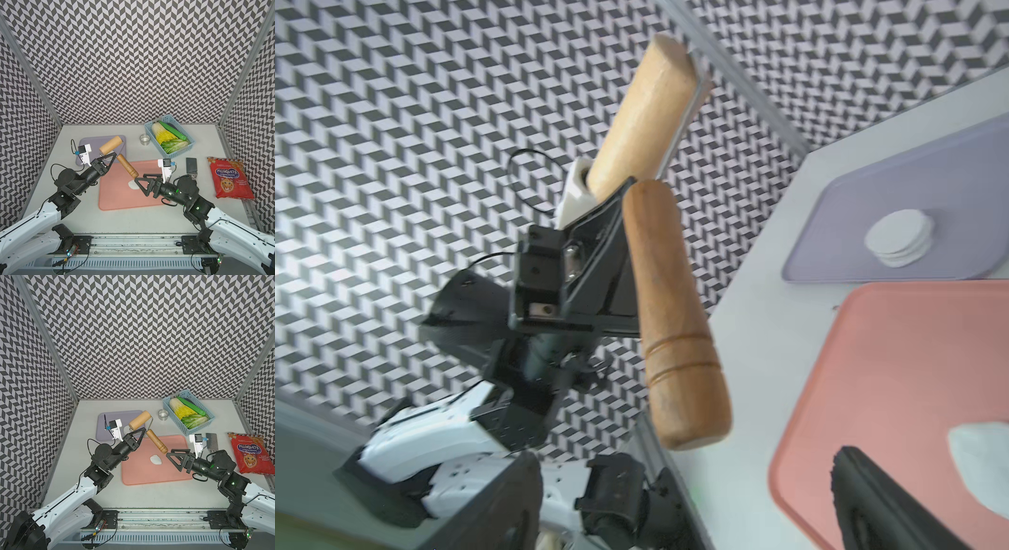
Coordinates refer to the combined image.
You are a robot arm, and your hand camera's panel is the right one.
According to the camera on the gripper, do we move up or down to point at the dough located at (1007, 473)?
down
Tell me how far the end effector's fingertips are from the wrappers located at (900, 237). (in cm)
40.6
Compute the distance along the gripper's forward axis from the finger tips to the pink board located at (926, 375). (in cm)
17.1
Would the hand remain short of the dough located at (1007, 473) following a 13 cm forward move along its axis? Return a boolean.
False
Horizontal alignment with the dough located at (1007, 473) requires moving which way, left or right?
right
